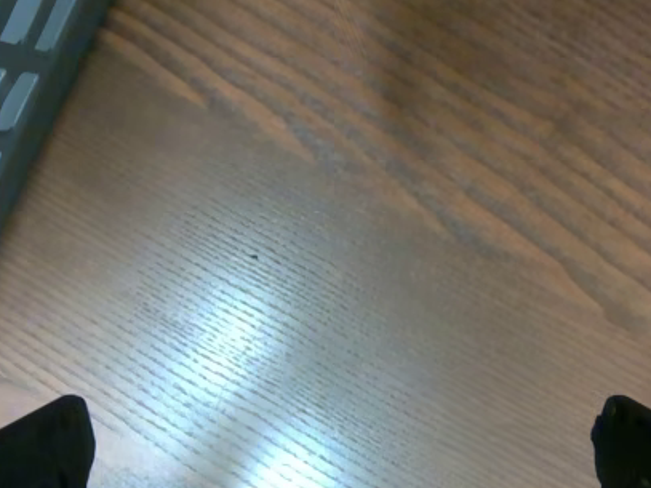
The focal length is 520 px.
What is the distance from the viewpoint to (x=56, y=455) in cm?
8.5

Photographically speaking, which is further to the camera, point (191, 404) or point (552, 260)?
point (191, 404)

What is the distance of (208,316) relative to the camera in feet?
0.888

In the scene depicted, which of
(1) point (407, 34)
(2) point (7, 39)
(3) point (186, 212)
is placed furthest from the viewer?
(3) point (186, 212)

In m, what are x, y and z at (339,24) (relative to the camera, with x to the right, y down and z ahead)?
(0.007, -0.103, 0.243)

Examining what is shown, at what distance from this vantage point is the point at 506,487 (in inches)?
10.68

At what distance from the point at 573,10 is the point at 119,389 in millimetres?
295

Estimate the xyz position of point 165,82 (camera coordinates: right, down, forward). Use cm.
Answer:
(-7.8, -7.9, 25.4)

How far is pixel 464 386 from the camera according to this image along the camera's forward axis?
0.265 m

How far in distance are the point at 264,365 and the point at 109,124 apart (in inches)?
5.70

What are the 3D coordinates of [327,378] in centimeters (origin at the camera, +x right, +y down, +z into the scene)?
(0.1, 7.0, 27.0)

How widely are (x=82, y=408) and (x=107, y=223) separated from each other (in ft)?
0.621

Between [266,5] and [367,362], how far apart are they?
18.1cm

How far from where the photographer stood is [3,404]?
29.0 cm

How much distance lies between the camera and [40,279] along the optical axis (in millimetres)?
276

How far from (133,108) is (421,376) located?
0.198 m

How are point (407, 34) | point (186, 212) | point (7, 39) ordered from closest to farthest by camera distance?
point (7, 39) < point (407, 34) < point (186, 212)

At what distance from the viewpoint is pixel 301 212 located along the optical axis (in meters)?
0.258

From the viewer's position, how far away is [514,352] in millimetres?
259

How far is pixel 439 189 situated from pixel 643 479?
18.2 centimetres

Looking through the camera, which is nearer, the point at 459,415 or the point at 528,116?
the point at 528,116

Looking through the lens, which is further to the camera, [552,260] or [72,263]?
[72,263]

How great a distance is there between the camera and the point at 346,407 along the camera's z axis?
272 mm
